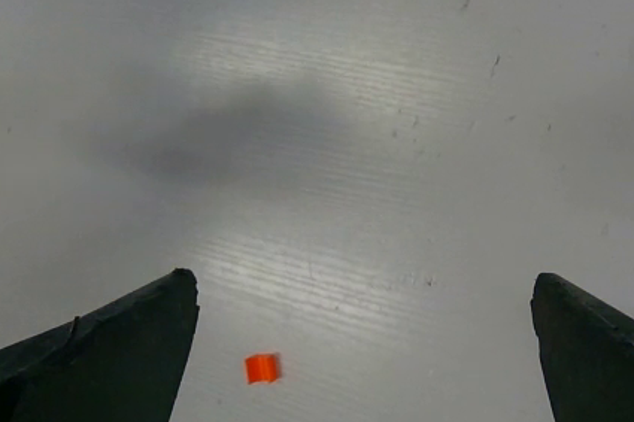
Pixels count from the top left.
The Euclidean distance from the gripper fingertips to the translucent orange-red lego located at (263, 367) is 233 millimeters.
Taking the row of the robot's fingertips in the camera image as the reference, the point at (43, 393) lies below it.
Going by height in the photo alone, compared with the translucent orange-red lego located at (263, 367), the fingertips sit higher.
